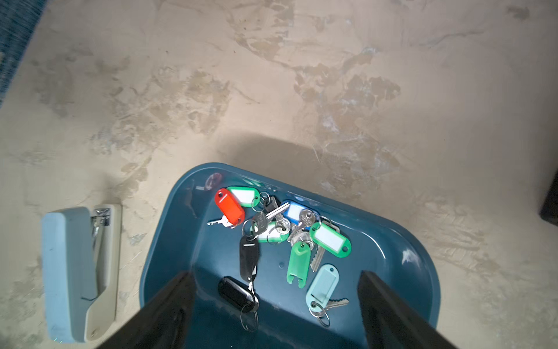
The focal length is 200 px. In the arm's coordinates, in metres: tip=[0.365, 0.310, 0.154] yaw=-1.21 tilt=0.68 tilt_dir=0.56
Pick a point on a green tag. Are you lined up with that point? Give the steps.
Green tag: pixel (299, 261)
Where the gripper would land, going straight down: (295, 245)
Error right in the picture ≈ 0.005 m
Error up in the picture ≈ -0.017 m
Picture right, in the arm's axes = (cos(yaw), sin(yaw)) = (cos(-1.21), sin(-1.21)) = (0.353, -0.936)
Picture up, in the arm's axes = (-sin(yaw), cos(yaw)) = (0.936, 0.353)
Move = error right * picture right + error up * picture up = 0.005 * (0.353, -0.936) + (-0.017) * (0.936, 0.353) = (-0.014, -0.011) m
Target = tip + move = (0.365, 0.310) + (-0.014, -0.011) = (0.351, 0.299) m
Distance to move = sqrt((-0.014)^2 + (-0.011)^2) = 0.018 m
Lined up (within 0.02 m)? 0.018 < 0.02, so yes
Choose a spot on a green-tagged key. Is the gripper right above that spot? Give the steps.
Green-tagged key: pixel (324, 235)
Where the gripper would land, going straight down: (295, 245)
Error right in the picture ≈ 0.034 m
Error up in the picture ≈ 0.011 m
Picture right, in the arm's axes = (cos(yaw), sin(yaw)) = (cos(-1.21), sin(-1.21)) = (0.353, -0.936)
Picture up, in the arm's axes = (-sin(yaw), cos(yaw)) = (0.936, 0.353)
Move = error right * picture right + error up * picture up = 0.034 * (0.353, -0.936) + 0.011 * (0.936, 0.353) = (0.022, -0.028) m
Target = tip + move = (0.365, 0.310) + (0.022, -0.028) = (0.387, 0.282) m
Distance to move = sqrt(0.022^2 + (-0.028)^2) = 0.036 m
Lined up (within 0.02 m)? 0.036 >= 0.02, so no
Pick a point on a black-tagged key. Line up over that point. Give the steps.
Black-tagged key: pixel (248, 241)
Where the gripper would land, going straight down: (295, 245)
Error right in the picture ≈ -0.055 m
Error up in the picture ≈ 0.002 m
Picture right, in the arm's axes = (cos(yaw), sin(yaw)) = (cos(-1.21), sin(-1.21)) = (0.353, -0.936)
Picture up, in the arm's axes = (-sin(yaw), cos(yaw)) = (0.936, 0.353)
Move = error right * picture right + error up * picture up = -0.055 * (0.353, -0.936) + 0.002 * (0.936, 0.353) = (-0.018, 0.052) m
Target = tip + move = (0.365, 0.310) + (-0.018, 0.052) = (0.347, 0.362) m
Distance to move = sqrt((-0.018)^2 + 0.052^2) = 0.055 m
Lined up already (within 0.02 m)? 0.055 >= 0.02, so no
